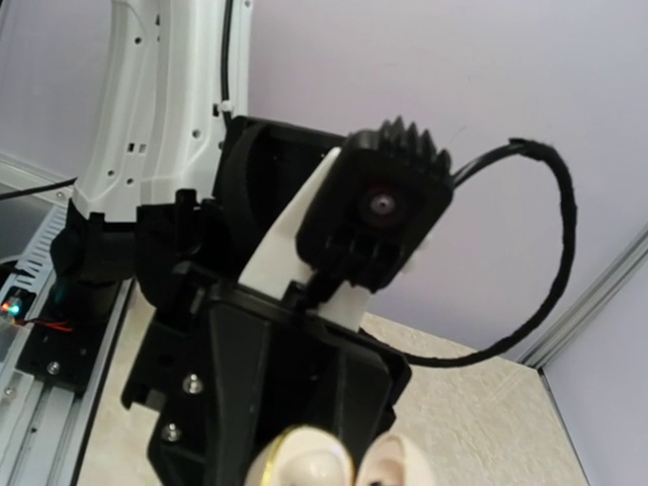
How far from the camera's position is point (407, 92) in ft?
2.08

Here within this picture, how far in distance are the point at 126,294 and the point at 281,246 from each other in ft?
1.45

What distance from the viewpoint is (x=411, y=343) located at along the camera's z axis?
2.534ft

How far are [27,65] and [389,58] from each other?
0.45m

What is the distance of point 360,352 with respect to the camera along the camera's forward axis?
0.18 metres

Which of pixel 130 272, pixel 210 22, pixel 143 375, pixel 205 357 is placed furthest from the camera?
pixel 130 272

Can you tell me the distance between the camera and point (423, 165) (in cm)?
14.3

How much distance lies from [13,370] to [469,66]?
610 mm

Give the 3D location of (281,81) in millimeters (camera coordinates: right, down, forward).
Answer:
(-45, -198, 615)

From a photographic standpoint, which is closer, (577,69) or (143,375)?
(143,375)

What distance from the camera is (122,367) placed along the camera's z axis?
49.7 cm

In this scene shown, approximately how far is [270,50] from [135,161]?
0.27 metres

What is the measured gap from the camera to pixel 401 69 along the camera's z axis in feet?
2.02

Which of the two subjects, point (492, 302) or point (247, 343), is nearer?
point (247, 343)

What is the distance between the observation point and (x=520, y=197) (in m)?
0.74

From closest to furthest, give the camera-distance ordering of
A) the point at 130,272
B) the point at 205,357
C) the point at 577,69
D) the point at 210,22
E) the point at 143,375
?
the point at 205,357
the point at 143,375
the point at 210,22
the point at 130,272
the point at 577,69

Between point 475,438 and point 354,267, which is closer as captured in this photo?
point 354,267

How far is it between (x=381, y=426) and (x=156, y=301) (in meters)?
0.17

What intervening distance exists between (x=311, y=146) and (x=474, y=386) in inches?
25.23

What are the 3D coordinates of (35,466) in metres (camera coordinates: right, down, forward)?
(-0.233, 0.184, 0.374)

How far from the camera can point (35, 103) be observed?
0.60 metres

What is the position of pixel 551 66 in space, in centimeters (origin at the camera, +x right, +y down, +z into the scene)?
(30.3, -23.1, 62.0)

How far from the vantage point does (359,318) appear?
0.679 feet
